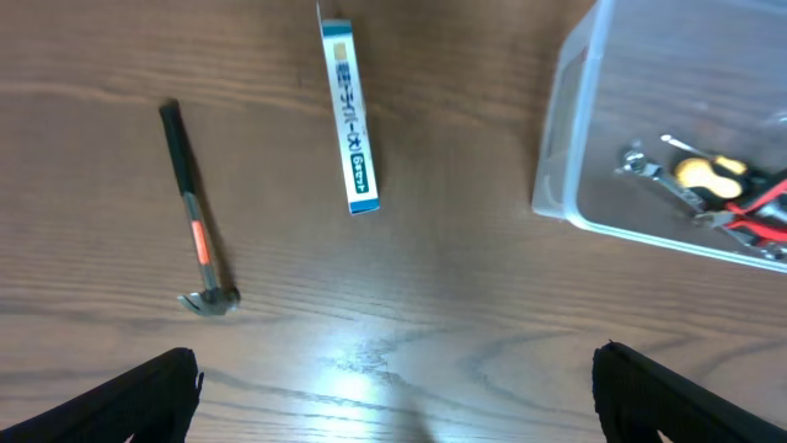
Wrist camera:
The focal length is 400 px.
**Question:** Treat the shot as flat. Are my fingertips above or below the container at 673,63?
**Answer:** below

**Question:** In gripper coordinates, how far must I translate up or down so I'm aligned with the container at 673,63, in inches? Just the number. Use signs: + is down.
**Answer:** -1.7

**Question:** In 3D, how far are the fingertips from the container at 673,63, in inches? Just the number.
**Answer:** 16.2

